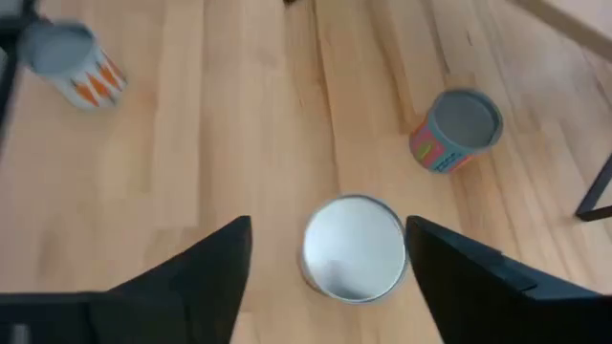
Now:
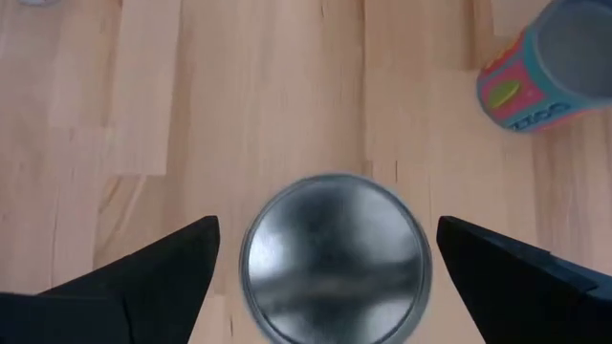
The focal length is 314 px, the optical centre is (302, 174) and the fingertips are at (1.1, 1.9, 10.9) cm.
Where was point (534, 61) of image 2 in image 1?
[435, 129]
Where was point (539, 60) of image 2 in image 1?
[438, 129]
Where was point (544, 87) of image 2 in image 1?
[444, 144]
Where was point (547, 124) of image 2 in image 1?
[454, 166]
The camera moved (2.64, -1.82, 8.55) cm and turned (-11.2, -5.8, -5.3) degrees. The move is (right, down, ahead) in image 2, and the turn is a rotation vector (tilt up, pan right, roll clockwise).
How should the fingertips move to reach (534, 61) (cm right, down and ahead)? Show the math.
In image 1: (435, 129)
Lens distortion: small
Without the rotation = (435, 129) rotated by (11.2, 5.8, 5.3) degrees = (489, 75)
Disparity in x = 489 - 534 = -45 px
Pixels from centre = 489 - 302 = 187 px
Depth = (focal length × move right - pixels from centre × move ahead) / disparity = (314 × 2.64 - 187 × 8.55) / (-45) = (828.96 - 1598.85) / (-45) = -769.89 / (-45) = 17.1 cm
Right of the camera ≈ 12.8 cm
Down from the camera ≈ -6.2 cm
From the fingertips = (right, down, depth) - fingertips = (12.8, -6.2, 17.1) - (1.1, 1.9, 10.9) = (11.7, -8.1, 6.2) cm
Would closing now pinch that exact spot? no
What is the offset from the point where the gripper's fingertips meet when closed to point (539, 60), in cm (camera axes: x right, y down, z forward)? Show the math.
In image 1: (438, 129)
Lens distortion: small
Without the rotation = (438, 129) rotated by (11.2, 5.8, 5.3) degrees = (492, 75)
Disparity in x = 492 - 539 = -47 px
Pixels from centre = 492 - 302 = 190 px
Depth = (focal length × move right - pixels from centre × move ahead) / disparity = (314 × 2.64 - 190 × 8.55) / (-47) = (828.96 - 1624.5) / (-47) = -795.54 / (-47) = 16.9 cm
Right of the camera ≈ 13.0 cm
Down from the camera ≈ -6.2 cm
From the fingertips = (right, down, depth) - fingertips = (13.0, -6.2, 16.9) - (1.1, 1.9, 10.9) = (11.9, -8.1, 6.0) cm
Would closing now pinch that exact spot? no
